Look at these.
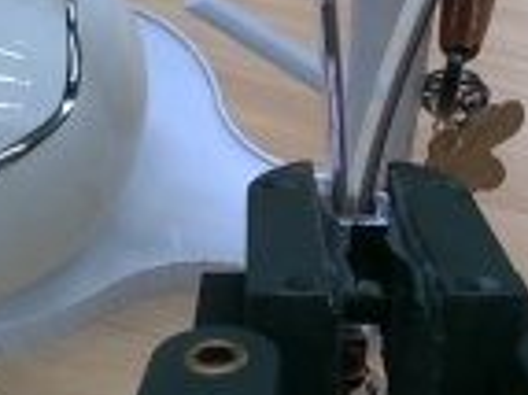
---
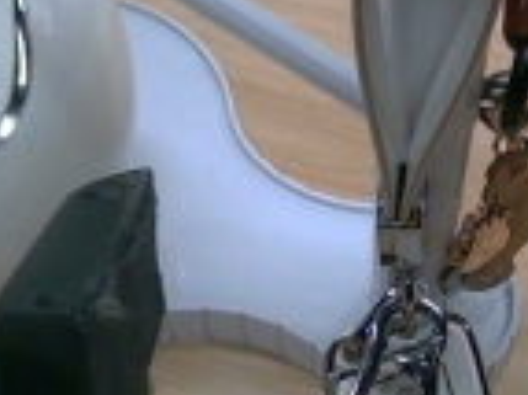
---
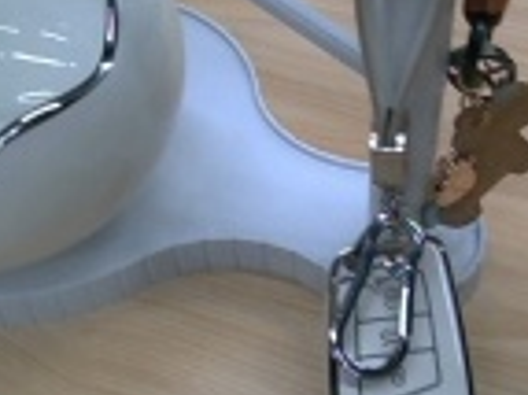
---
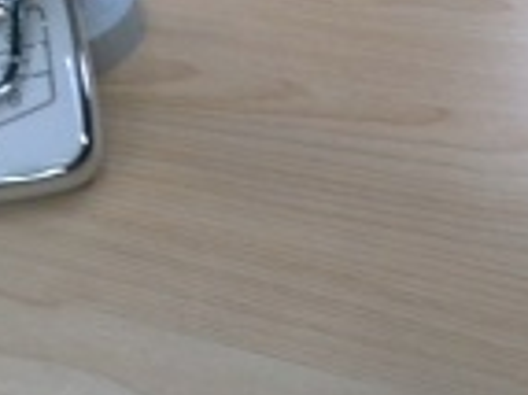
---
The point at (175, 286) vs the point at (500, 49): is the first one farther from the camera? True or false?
False.

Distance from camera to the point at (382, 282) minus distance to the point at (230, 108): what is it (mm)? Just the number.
-46

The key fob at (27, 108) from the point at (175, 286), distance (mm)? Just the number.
68

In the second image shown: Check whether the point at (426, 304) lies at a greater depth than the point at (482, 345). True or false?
False.

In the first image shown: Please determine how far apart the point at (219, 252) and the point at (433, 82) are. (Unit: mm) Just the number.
97

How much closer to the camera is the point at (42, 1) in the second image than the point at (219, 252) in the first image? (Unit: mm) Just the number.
103

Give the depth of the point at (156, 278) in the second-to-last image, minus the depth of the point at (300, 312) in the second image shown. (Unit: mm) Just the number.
63

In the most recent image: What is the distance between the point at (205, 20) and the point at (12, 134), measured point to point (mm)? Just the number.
88

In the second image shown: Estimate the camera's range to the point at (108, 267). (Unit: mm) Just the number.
78

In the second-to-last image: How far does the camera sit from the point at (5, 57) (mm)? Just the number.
284

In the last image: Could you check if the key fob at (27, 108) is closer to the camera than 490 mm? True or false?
True.

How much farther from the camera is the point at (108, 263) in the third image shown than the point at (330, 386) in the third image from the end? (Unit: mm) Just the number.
84

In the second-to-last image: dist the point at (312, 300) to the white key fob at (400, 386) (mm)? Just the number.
55

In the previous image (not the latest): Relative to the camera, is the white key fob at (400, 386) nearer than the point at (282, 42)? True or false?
True.

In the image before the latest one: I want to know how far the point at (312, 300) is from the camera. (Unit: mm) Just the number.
266

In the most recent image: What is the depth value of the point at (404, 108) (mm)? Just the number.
249

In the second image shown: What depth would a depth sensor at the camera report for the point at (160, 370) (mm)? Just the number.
219

